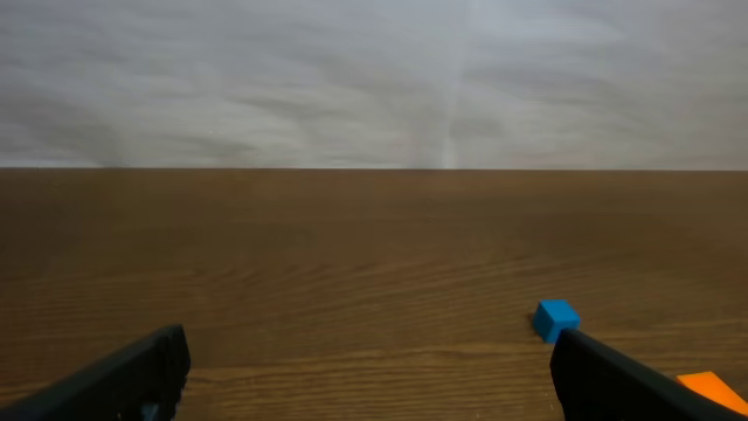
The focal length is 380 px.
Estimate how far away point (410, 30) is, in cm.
56.5
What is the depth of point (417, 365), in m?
0.31
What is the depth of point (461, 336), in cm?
33.9
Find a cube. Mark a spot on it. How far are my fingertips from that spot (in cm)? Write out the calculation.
Where the fingertips would meet: at (366, 351), depth ≈ 9.6 cm
Cube: at (556, 317), depth ≈ 33.3 cm
Ahead = object depth - fingertip depth = 33.3 - 9.6 = 23.7 cm
Right of the fingertips ≈ 16.9 cm
Down from the fingertips ≈ 5.8 cm
Straight-line distance = √(ahead² + right² + down²) = √(23.7² + 16.9² + 5.8²) = 29.7 cm
